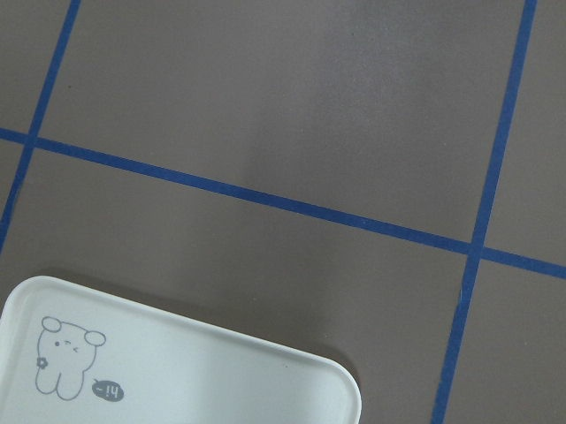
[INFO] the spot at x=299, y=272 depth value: 346 millimeters
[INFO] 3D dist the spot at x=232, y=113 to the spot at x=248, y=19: 88 millimeters
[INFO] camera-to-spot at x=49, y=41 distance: 381 millimeters
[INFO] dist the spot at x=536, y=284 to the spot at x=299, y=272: 193 millimeters
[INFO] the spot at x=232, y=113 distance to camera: 362 millimeters
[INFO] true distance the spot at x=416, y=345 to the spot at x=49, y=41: 428 millimeters
